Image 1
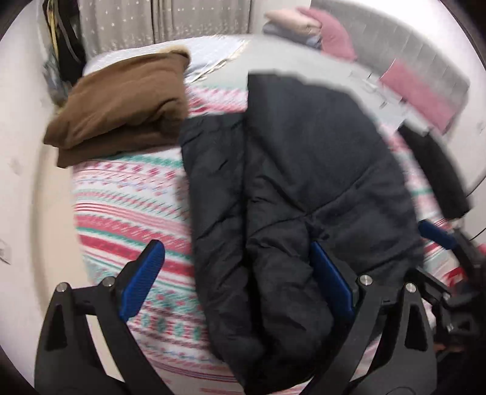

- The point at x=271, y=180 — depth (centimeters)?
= 14.5
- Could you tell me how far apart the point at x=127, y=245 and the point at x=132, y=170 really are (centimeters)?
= 11.7
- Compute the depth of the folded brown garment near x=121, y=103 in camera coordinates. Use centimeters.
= 23.9
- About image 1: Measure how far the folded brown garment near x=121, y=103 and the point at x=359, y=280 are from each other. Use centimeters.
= 35.2
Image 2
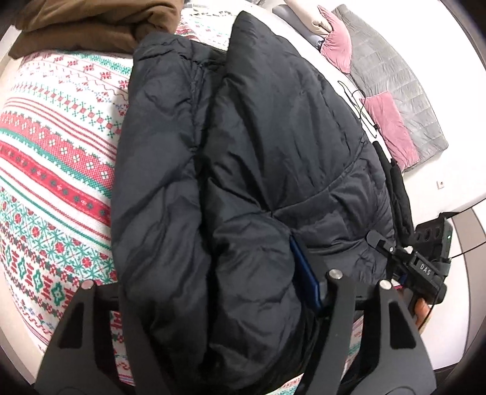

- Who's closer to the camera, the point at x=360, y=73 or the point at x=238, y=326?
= point at x=238, y=326
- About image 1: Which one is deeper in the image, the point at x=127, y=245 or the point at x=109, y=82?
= point at x=109, y=82
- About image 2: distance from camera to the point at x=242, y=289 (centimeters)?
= 7.1
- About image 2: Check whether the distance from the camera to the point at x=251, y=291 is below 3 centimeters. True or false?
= false
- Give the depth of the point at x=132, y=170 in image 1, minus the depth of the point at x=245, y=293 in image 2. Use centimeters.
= 17.8
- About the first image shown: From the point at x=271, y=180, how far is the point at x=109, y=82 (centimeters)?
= 40.8
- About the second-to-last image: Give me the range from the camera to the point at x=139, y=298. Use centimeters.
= 7.1
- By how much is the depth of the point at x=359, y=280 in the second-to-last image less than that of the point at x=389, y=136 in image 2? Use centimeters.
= 97.4
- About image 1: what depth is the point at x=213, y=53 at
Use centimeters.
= 66.5
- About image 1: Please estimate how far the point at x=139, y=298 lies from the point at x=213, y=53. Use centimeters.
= 89.2
